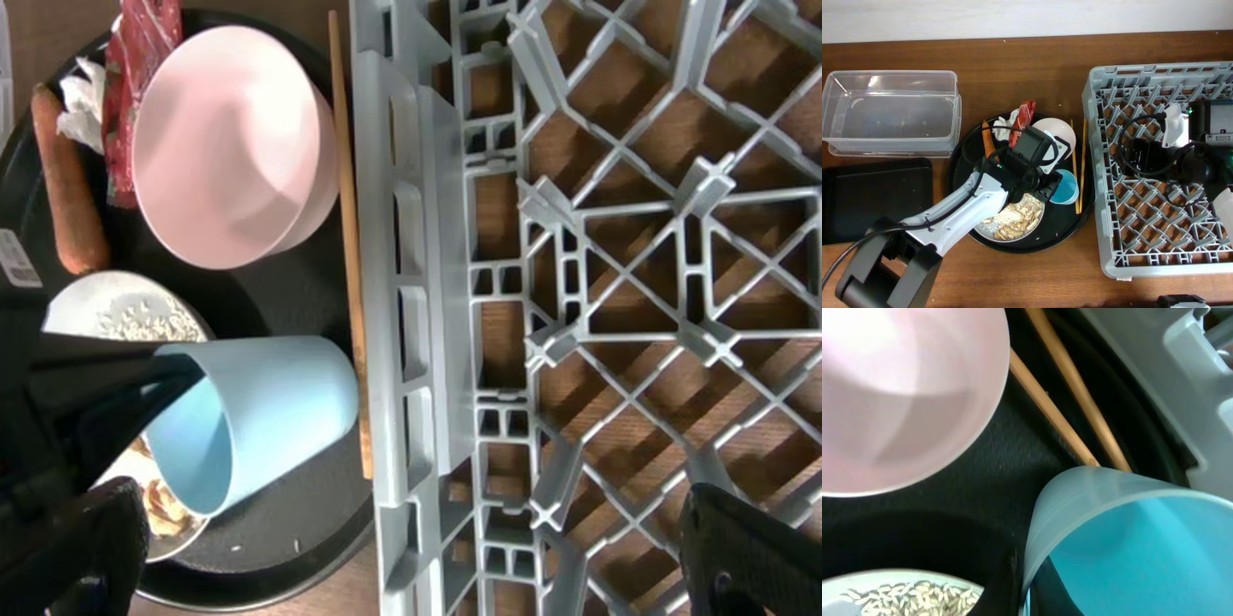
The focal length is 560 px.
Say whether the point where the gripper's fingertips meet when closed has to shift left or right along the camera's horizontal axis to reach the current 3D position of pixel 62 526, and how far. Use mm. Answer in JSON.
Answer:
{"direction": "left", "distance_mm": 46}

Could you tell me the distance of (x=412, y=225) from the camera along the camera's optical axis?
223 millimetres

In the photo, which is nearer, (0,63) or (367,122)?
(367,122)

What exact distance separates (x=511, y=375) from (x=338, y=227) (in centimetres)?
12.5

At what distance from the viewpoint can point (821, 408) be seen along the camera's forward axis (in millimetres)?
221

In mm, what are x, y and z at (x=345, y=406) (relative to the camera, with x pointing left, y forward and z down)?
(34, 284, 50)

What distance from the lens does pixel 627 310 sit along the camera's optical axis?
0.25m

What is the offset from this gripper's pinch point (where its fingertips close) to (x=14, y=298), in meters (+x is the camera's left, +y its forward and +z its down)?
(0.112, 0.062, -0.037)

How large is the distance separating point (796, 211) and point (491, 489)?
0.18m

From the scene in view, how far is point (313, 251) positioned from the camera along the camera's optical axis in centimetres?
31.7

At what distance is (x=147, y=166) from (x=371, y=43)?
0.17 m

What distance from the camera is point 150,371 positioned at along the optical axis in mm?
234

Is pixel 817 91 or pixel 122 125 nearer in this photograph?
pixel 817 91

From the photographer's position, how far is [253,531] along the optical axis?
33.9cm

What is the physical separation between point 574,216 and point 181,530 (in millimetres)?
298

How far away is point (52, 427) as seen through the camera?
0.20m

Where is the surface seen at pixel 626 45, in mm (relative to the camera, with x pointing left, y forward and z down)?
(-94, 241, -115)

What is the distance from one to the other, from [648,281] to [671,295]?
11 millimetres

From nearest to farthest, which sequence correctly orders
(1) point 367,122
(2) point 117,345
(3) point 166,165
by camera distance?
(1) point 367,122 → (2) point 117,345 → (3) point 166,165

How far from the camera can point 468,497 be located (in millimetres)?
278

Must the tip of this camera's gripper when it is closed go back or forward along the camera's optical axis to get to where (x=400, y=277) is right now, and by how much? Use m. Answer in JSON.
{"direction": "forward", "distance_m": 0.107}

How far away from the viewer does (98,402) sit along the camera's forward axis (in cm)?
21.6

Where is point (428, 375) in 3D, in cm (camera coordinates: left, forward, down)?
(-0.7, 22.6, 2.7)

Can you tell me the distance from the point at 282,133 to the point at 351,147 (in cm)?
5.7

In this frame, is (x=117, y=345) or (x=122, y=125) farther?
(x=122, y=125)

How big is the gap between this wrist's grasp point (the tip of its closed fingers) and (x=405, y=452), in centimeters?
10.7

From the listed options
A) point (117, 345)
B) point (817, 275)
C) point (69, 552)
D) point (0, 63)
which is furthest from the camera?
point (0, 63)
